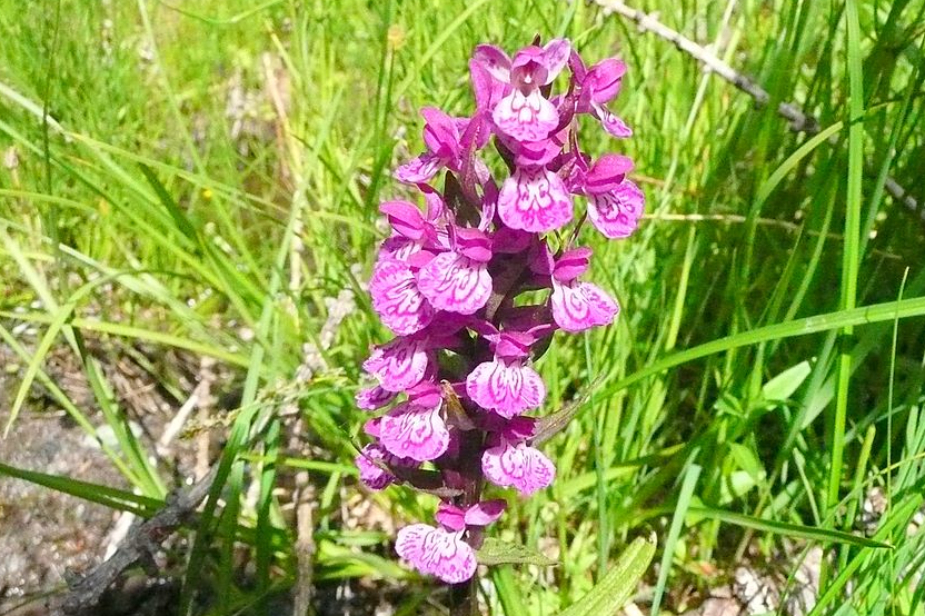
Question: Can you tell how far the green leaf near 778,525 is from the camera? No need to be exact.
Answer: Around 245 mm

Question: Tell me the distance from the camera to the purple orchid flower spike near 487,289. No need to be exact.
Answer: Around 203 mm

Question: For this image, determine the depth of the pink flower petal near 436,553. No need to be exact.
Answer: Around 216 mm

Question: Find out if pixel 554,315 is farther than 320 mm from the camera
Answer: Nope

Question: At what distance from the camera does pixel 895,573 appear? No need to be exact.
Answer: Around 242 mm

